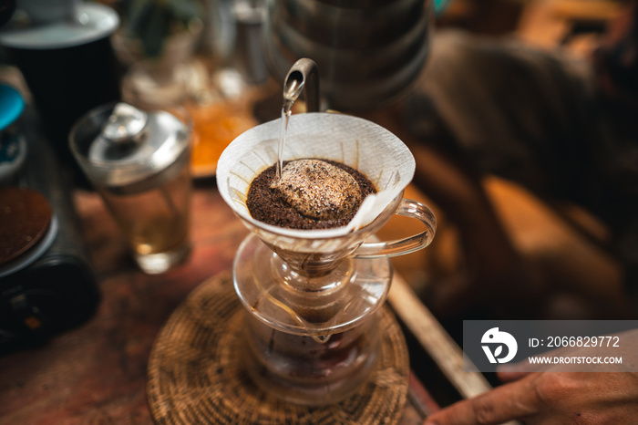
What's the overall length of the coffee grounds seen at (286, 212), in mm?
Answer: about 75 mm
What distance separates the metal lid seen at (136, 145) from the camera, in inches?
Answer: about 14.8 in
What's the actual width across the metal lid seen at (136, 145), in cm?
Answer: about 8.2 cm
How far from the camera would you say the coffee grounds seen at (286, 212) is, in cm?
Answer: about 27.4 cm
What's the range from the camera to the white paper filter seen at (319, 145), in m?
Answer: about 0.307 m
